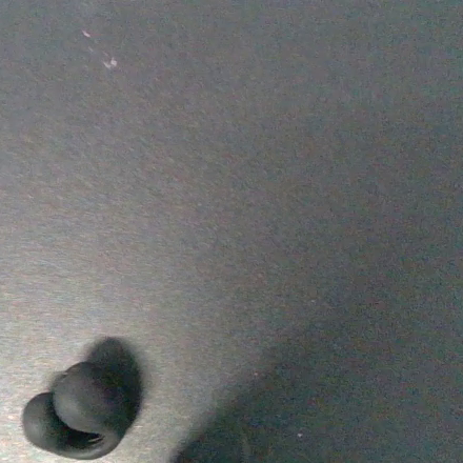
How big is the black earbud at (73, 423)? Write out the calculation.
Actual size ≈ 2.4 cm
Opposite edges: (58, 455), (102, 367)
Apparent size = √((102 - 58)² + (455 - 367)²) = 98 px
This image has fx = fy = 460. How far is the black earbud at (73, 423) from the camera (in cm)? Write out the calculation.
Depth = focal length · actual size / apparent size = 460 · 2.4 / 98 = 11.3 cm
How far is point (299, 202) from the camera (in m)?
0.101
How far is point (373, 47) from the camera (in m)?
0.096
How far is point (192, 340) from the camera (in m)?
0.109
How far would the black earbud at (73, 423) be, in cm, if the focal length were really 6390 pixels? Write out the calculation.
Depth = focal length · actual size / apparent size = 6390 · 2.4 / 98 = 156.5 cm
